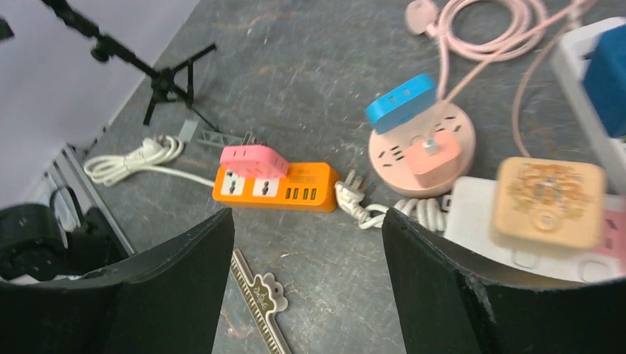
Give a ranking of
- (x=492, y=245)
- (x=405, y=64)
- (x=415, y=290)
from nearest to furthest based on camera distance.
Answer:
1. (x=415, y=290)
2. (x=492, y=245)
3. (x=405, y=64)

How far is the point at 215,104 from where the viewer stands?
506mm

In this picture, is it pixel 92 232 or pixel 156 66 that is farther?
pixel 156 66

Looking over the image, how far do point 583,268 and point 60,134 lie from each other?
0.840 metres

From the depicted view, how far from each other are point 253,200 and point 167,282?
0.296m

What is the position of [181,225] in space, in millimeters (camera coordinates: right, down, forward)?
(-185, 67, 454)

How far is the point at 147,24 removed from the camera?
2.120 feet

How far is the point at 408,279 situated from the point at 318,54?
397 millimetres

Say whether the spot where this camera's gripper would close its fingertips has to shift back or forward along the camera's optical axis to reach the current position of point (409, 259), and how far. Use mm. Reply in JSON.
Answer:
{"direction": "back", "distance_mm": 40}

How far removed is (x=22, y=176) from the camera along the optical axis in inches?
25.25

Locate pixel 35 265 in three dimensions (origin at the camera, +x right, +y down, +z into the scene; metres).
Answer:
(-0.337, 0.107, 0.387)

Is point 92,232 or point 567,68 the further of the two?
point 92,232

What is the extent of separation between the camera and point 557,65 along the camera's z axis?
0.300m

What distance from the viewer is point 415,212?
299 mm

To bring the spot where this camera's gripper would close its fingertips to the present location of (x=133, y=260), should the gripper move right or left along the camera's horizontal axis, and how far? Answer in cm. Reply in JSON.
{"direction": "left", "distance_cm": 4.8}

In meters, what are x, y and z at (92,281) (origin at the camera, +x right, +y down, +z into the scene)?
(-0.046, 0.022, 0.066)

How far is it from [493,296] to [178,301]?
0.253ft

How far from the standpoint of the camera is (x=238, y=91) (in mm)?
492

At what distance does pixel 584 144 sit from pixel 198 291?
1.105 ft

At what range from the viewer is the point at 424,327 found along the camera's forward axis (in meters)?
0.095

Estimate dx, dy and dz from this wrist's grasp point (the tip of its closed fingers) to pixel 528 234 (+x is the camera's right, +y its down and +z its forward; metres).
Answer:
(0.140, 0.019, 0.052)

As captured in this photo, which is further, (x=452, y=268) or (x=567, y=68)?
(x=567, y=68)

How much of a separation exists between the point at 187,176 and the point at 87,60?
1.209 ft

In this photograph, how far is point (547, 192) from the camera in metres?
0.204

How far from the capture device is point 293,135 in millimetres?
420

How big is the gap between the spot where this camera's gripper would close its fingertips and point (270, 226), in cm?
25.0

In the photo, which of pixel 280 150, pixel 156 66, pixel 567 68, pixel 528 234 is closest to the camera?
pixel 528 234
